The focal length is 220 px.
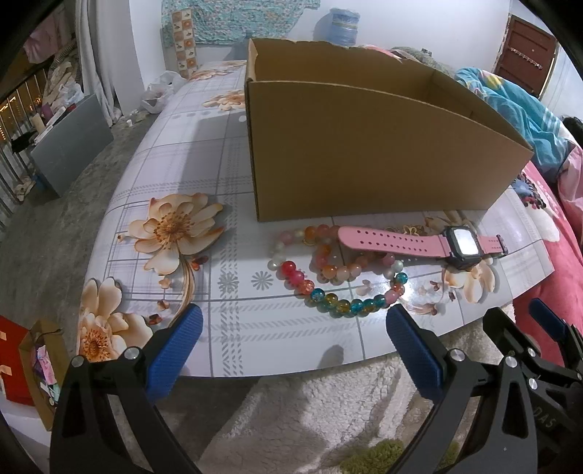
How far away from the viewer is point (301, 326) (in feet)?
0.522

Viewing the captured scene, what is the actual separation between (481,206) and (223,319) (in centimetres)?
36.1

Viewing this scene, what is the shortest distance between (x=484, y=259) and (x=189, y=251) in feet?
1.066

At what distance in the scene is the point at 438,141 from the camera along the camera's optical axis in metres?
0.144

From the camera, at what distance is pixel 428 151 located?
0.153 meters

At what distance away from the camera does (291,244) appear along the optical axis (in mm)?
194

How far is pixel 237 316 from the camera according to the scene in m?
0.159

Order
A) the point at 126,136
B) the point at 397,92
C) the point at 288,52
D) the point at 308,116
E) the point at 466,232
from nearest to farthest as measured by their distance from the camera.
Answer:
the point at 308,116 < the point at 466,232 < the point at 288,52 < the point at 397,92 < the point at 126,136

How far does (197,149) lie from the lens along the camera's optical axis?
25.5 centimetres

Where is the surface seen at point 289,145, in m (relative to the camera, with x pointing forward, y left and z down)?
(0.135, 0.002, -0.065)

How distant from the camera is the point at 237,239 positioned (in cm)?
19.3

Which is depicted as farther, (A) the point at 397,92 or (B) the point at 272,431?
(A) the point at 397,92

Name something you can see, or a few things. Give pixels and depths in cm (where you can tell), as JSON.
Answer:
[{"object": "grey panel", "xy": [69, 145]}, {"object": "open cardboard box", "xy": [364, 145], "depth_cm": 14.4}, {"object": "table", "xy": [219, 182], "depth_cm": 22.6}, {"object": "peach bead bracelet", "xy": [324, 253]}, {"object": "multicoloured bead bracelet", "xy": [342, 295]}, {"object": "pink-strapped watch", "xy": [419, 244], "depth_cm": 18.5}]

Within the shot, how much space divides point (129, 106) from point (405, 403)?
2.161 metres

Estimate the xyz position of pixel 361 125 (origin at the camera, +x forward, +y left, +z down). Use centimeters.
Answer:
(12.8, -4.6, -7.9)

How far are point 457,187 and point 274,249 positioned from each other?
0.215 m

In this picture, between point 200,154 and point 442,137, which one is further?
point 200,154

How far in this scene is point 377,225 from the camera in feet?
0.691
